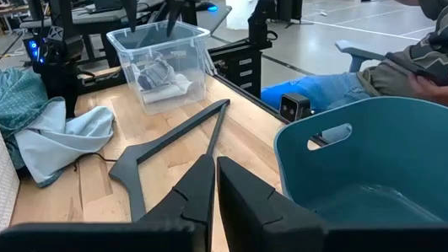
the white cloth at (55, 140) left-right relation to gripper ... Left
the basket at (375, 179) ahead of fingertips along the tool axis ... 208 millimetres
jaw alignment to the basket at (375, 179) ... Right: 232 millimetres and down: 139 millimetres
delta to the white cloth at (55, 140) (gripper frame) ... Left: 232 millimetres, down: 131 millimetres and forward: 310 millimetres
